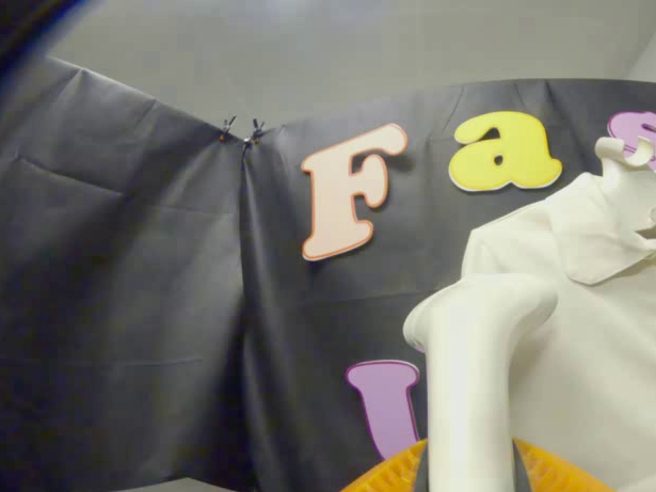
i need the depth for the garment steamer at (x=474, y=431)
9.4 cm
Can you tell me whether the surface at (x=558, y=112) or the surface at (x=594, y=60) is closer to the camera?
the surface at (x=558, y=112)
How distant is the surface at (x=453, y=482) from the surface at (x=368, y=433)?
57.8 cm
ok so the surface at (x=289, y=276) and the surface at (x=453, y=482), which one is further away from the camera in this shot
the surface at (x=289, y=276)
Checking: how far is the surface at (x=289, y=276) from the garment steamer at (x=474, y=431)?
67.9 cm
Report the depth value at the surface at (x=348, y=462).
56.7 cm
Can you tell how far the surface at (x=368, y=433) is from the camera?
56.8 cm
